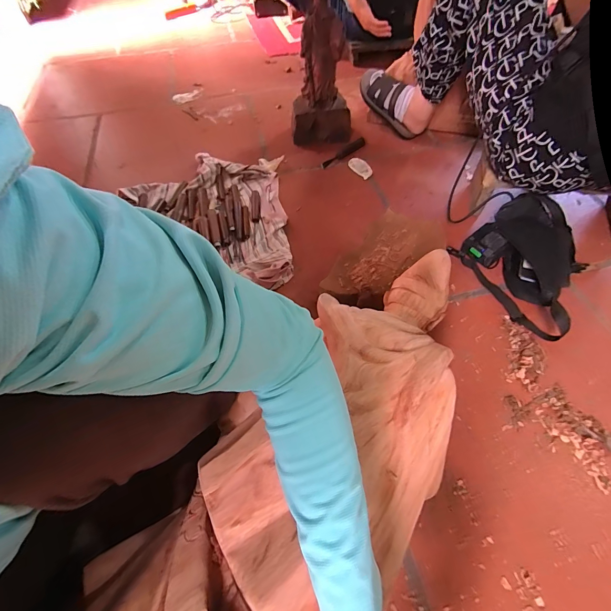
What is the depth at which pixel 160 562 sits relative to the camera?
0.291 meters

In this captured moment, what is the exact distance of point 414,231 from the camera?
682 mm

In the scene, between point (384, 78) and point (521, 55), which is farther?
point (384, 78)

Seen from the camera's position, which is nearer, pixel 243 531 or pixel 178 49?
pixel 243 531

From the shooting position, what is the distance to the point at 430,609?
41.2 cm

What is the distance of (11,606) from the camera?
0.924 feet

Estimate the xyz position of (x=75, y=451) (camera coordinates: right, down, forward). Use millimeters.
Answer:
(-109, 69, 154)

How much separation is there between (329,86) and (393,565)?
1.060 metres

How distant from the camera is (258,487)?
0.980 feet

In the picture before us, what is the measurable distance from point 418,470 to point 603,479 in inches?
14.95

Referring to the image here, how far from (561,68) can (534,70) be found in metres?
0.040

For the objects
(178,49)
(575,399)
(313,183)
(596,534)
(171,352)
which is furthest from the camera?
(178,49)

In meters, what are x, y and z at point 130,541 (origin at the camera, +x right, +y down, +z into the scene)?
(-0.181, 0.244, 0.337)

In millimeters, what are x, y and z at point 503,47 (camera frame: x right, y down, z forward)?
(373, -484, 612)

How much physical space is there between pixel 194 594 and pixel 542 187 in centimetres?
83.1

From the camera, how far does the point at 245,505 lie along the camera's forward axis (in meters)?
0.291

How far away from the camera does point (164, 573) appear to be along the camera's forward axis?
0.925 ft

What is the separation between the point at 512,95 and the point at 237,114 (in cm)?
88.9

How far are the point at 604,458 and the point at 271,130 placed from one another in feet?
3.895

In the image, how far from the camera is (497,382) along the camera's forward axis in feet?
1.876

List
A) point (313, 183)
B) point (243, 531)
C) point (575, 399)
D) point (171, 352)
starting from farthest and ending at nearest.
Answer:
point (313, 183), point (575, 399), point (243, 531), point (171, 352)

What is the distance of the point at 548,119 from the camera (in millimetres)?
586

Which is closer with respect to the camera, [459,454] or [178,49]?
[459,454]
